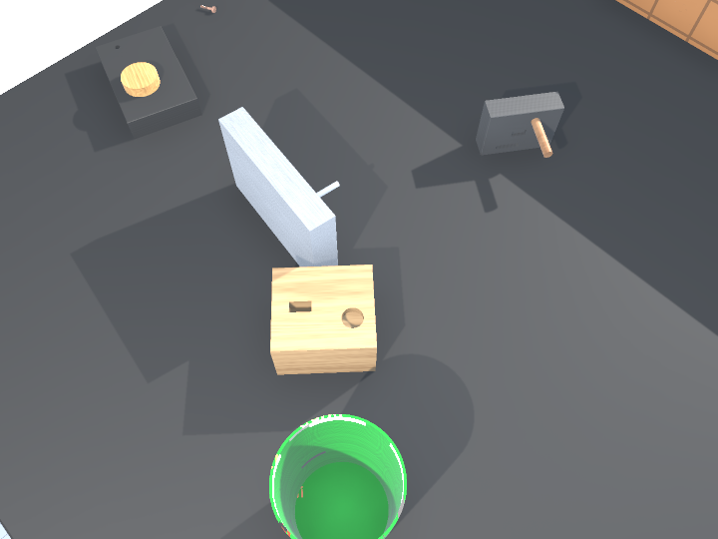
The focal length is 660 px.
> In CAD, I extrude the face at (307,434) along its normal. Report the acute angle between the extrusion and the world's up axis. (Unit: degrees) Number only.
88
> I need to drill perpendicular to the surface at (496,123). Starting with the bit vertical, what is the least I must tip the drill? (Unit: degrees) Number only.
90
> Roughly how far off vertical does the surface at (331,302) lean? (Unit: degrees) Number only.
90
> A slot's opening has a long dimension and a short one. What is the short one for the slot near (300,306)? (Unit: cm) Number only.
1
